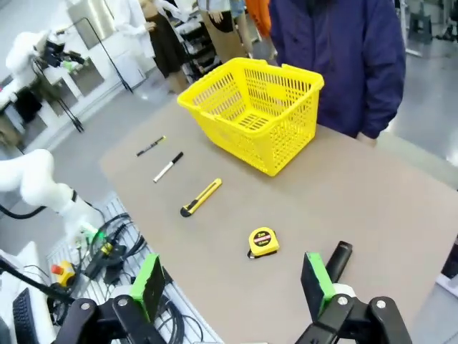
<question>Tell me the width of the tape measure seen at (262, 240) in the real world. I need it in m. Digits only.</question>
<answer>0.060</answer>
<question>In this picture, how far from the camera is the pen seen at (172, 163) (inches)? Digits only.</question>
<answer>33.3</answer>
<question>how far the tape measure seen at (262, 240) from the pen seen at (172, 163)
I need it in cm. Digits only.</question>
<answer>43.7</answer>
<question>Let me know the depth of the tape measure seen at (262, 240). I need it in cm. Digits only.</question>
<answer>54.7</answer>
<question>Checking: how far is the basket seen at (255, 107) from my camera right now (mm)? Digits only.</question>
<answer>866</answer>
